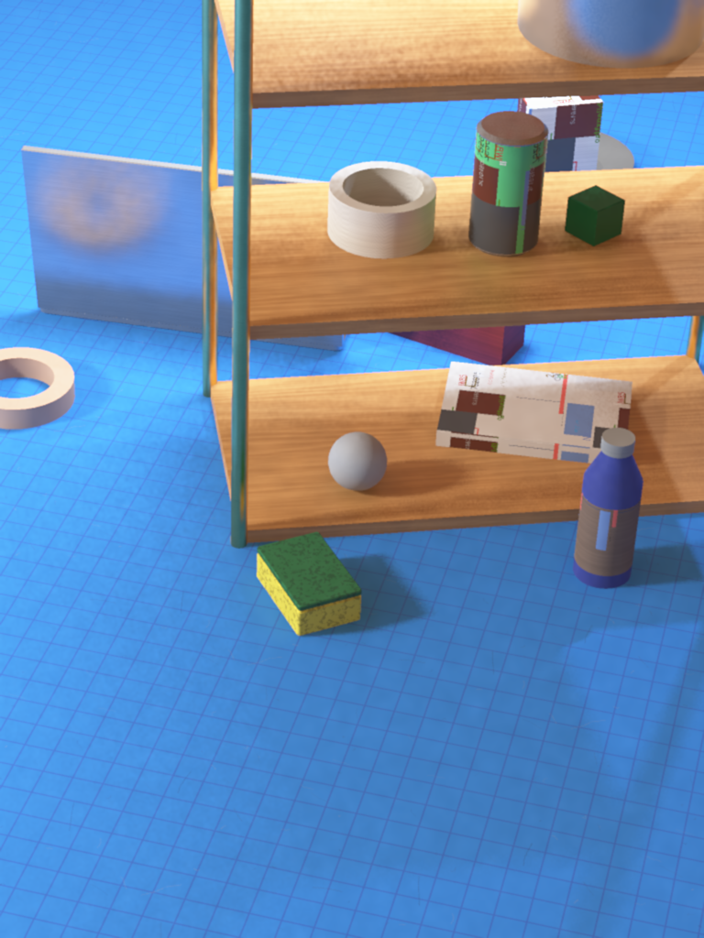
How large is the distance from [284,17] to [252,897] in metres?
0.766

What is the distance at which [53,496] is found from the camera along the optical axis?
2.210m

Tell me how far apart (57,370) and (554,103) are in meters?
0.653

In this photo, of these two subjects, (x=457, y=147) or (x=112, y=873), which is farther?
(x=457, y=147)

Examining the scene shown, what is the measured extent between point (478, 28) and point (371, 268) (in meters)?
0.244

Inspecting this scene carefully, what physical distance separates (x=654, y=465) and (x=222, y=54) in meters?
1.051

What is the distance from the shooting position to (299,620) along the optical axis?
2.038m

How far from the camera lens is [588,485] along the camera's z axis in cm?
207.3

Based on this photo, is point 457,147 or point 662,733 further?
point 457,147

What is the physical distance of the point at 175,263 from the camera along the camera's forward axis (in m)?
2.398

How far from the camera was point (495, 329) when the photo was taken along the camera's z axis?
240.0 centimetres

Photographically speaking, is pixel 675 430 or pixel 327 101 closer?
pixel 327 101

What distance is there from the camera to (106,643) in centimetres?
203.3

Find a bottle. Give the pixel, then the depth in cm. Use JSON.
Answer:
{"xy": [609, 513], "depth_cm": 207.3}

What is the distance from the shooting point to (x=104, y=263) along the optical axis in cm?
241.6

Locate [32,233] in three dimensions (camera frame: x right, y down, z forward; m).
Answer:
(-0.336, -0.248, 2.406)

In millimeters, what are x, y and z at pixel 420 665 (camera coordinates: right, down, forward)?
(60, 174, 2024)

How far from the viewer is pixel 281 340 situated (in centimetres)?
244.3
